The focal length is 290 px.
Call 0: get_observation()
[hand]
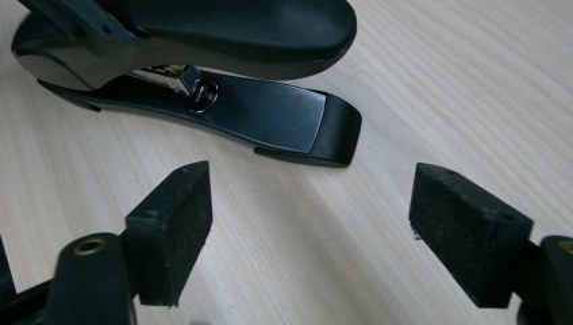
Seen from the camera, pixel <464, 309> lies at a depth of 15.8 cm.
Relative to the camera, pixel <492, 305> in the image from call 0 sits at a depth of 7.2 cm.
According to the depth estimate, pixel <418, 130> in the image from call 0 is 19.3 cm from the camera.
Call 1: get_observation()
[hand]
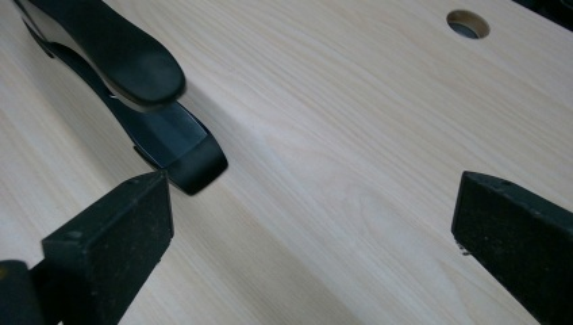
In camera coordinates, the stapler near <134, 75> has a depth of 13.9 cm.
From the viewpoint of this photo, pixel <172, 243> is 20.1 cm away.
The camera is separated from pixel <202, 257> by 19.9 cm.
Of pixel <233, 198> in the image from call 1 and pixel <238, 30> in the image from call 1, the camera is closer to pixel <233, 198> in the image from call 1.
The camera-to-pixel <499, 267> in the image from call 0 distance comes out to 6.8 cm.
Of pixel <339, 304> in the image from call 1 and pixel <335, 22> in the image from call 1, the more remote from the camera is pixel <335, 22> in the image from call 1.
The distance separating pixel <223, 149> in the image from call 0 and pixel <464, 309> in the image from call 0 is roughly 17.2 cm.
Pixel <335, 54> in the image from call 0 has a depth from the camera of 10.5 cm.
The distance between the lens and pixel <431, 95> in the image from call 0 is 20.1 cm.
